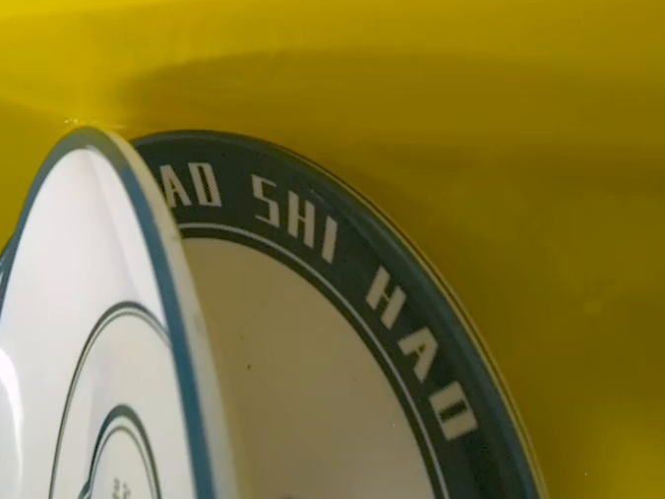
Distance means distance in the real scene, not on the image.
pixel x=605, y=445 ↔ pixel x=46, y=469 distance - 14 cm
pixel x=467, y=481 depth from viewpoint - 14 cm
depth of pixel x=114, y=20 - 11 cm
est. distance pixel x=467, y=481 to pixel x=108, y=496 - 8 cm
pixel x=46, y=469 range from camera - 18 cm
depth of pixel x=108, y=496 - 15 cm
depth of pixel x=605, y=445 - 15 cm
